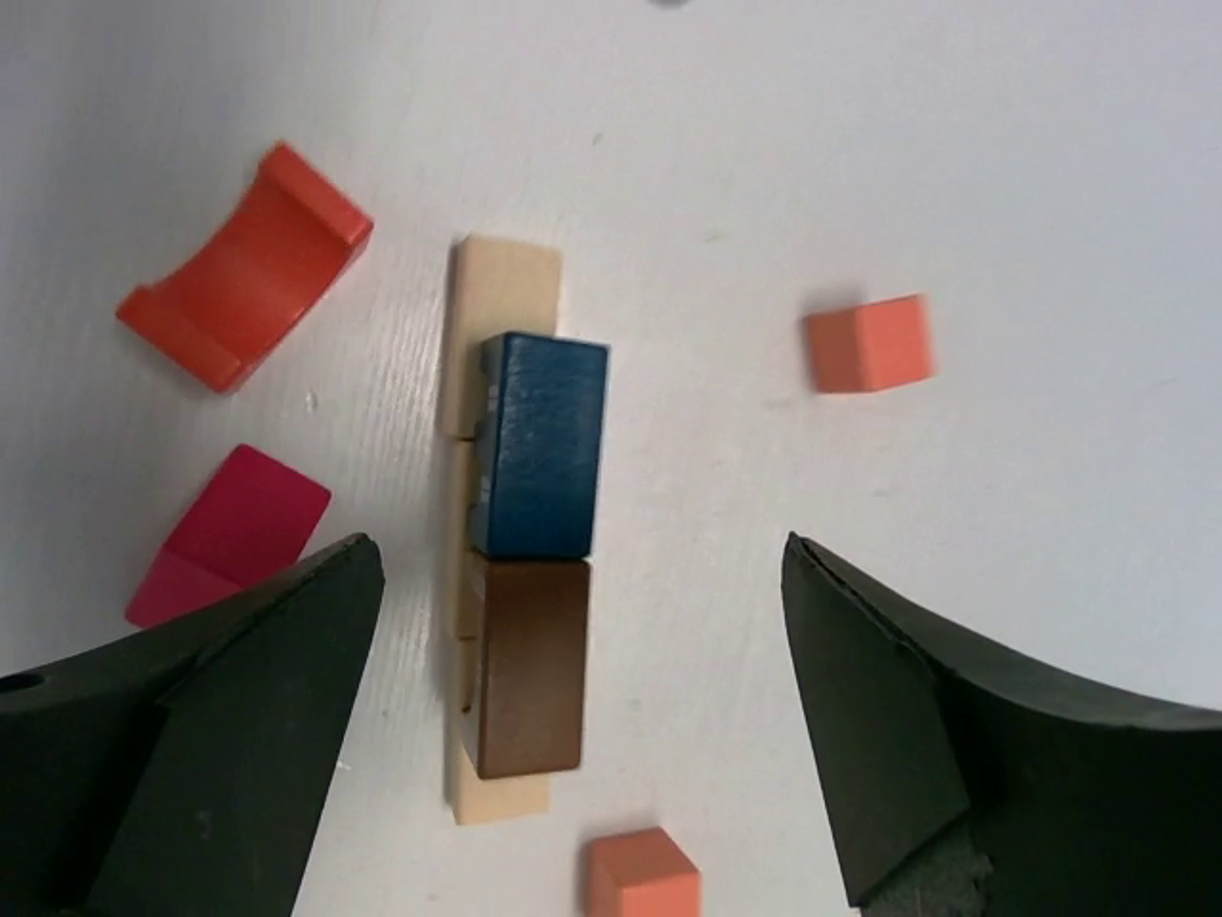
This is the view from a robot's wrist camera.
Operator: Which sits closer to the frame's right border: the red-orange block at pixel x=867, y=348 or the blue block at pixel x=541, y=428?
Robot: The red-orange block
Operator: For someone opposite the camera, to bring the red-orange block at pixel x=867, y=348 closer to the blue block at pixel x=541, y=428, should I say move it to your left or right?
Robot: Right
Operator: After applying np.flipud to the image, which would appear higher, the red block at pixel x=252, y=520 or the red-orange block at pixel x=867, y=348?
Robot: The red block
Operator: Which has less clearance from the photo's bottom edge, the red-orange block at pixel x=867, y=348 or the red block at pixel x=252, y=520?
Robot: The red block
